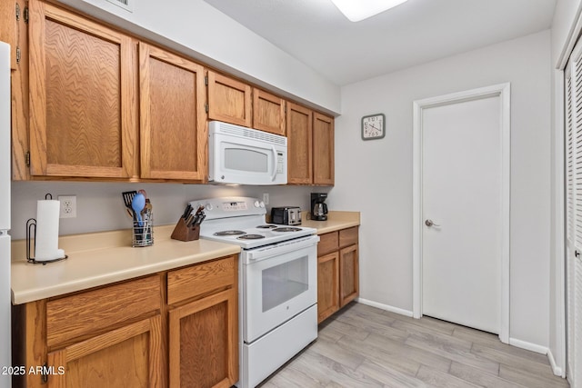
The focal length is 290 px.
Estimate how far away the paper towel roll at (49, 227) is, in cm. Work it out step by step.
Endpoints: (44, 199), (50, 260)
Real span ≈ 28.6 cm
Span in pixels = √((50 - 44)² + (260 - 199)²) = 61 px
Distance from the camera = focal length × real span / span in pixels = 290 × 28.6 / 61 = 136.0 cm
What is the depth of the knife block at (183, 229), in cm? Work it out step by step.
Endpoints: (171, 233), (199, 232)
Real span ≈ 18.4 cm
Span in pixels = √((199 - 171)² + (233 - 232)²) = 28 px
Distance from the camera = focal length × real span / span in pixels = 290 × 18.4 / 28 = 190.6 cm
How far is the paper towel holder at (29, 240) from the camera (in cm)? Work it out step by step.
Endpoints: (28, 218), (64, 259)
Real span ≈ 26.8 cm
Span in pixels = √((64 - 28)² + (259 - 218)²) = 55 px
Distance from the camera = focal length × real span / span in pixels = 290 × 26.8 / 55 = 141.3 cm
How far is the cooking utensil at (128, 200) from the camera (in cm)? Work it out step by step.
Endpoints: (129, 190), (129, 208)
Real span ≈ 10.9 cm
Span in pixels = 208 - 190 = 18 px
Distance from the camera = focal length × real span / span in pixels = 290 × 10.9 / 18 = 175.6 cm
